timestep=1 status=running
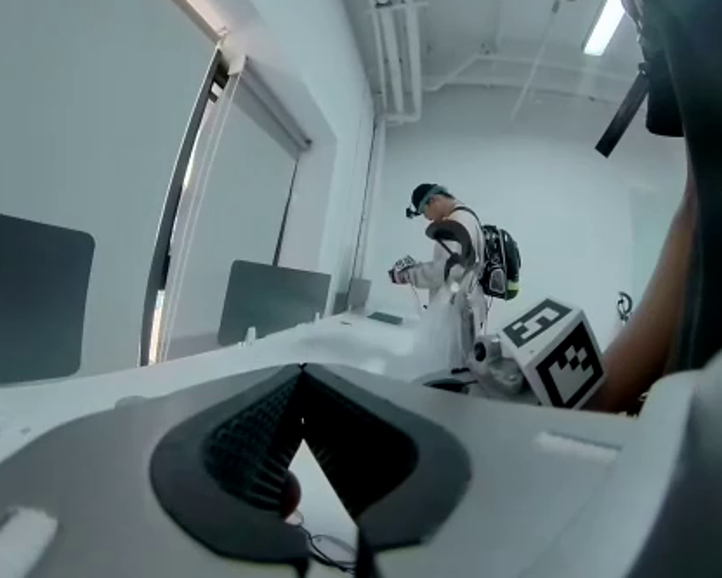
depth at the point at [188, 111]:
52.1 centimeters
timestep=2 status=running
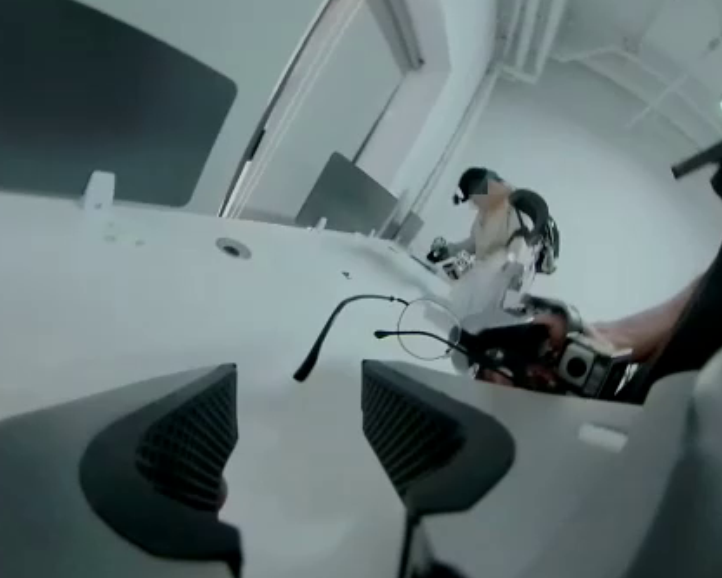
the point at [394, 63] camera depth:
100.6 centimeters
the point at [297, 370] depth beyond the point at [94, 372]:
15.2 centimeters
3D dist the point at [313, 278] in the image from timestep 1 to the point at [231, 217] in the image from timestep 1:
41.9 centimeters
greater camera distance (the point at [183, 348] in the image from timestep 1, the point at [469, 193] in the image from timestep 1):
the point at [469, 193] in the image from timestep 1
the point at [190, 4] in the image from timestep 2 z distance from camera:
23.3 centimeters
